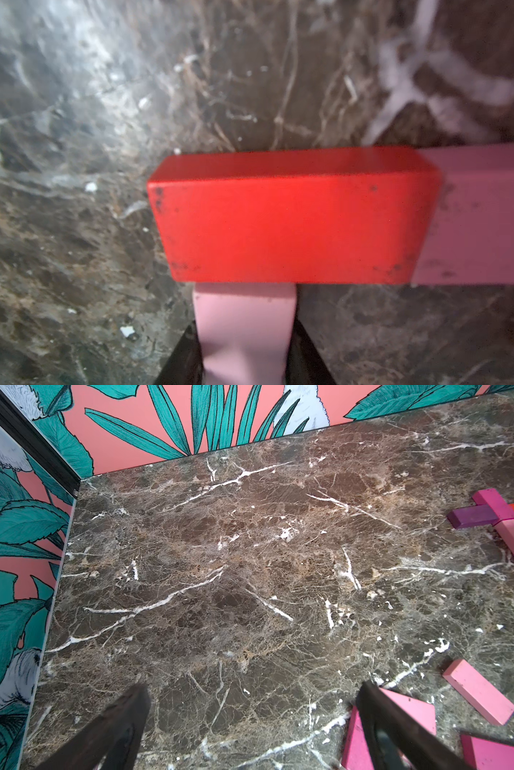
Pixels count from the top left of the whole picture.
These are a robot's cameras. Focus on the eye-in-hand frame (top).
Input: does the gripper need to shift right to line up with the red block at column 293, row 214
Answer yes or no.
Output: yes
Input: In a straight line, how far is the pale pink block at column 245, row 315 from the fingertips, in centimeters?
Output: Something like 3.0 centimeters.
